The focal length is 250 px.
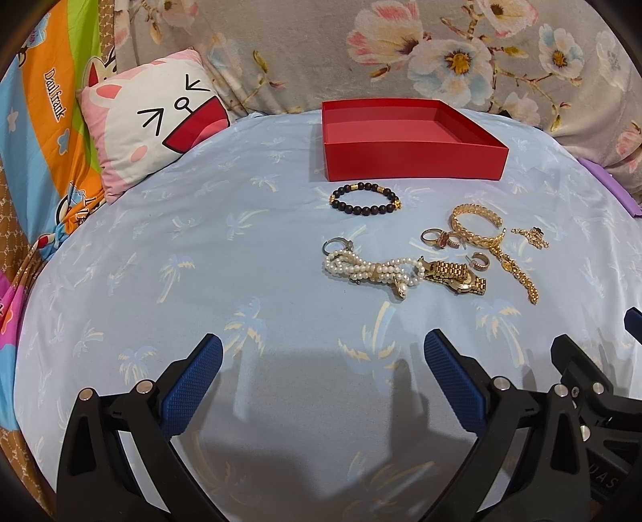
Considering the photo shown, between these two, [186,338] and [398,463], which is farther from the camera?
[186,338]

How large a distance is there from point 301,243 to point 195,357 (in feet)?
0.445

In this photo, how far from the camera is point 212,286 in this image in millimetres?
180

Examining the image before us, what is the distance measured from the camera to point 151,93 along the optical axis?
34.7 centimetres

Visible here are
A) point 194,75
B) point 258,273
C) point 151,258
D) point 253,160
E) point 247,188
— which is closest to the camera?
point 258,273

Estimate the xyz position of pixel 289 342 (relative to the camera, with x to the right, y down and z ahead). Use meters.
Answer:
(-0.019, 0.049, 0.143)

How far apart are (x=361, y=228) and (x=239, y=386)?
15.6 cm

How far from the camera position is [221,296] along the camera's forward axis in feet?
0.564

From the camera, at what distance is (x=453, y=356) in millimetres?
82

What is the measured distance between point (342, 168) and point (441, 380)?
23.7 cm

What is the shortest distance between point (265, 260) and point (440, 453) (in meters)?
0.180

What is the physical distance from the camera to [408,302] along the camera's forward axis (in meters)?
0.153

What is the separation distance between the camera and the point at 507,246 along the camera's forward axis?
17.7 cm

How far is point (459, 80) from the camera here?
40.4 centimetres

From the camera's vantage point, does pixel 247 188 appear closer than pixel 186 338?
No

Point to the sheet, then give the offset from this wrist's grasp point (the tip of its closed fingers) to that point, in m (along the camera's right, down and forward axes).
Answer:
(200, 249), offset (-0.114, -0.046, 0.084)

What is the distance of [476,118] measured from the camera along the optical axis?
1.323ft

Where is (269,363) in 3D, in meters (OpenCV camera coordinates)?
(-0.030, 0.060, 0.133)

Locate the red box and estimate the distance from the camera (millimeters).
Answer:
(413, 160), 252 millimeters
